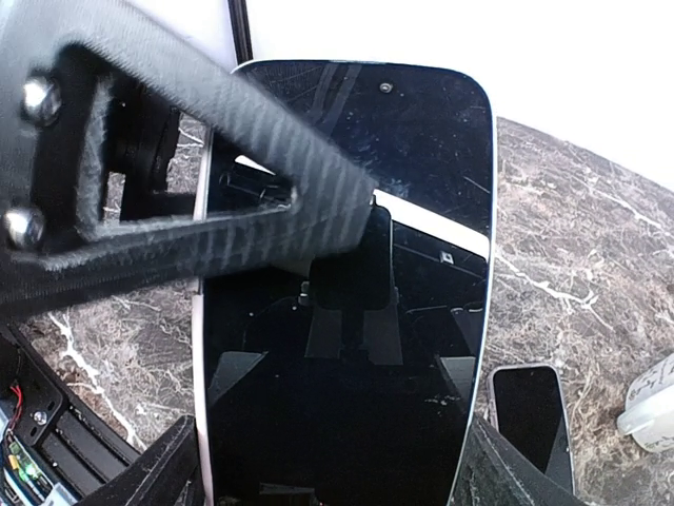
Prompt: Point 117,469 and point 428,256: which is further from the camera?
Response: Point 117,469

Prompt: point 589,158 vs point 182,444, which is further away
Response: Point 589,158

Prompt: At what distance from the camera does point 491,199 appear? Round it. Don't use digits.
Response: Three inches

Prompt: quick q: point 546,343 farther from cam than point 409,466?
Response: Yep

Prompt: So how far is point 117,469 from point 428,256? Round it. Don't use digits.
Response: Twelve inches

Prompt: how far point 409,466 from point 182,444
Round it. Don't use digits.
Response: Two inches

